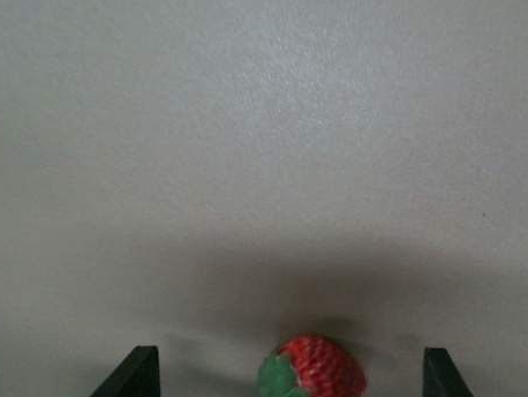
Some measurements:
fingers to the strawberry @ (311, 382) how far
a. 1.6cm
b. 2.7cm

a

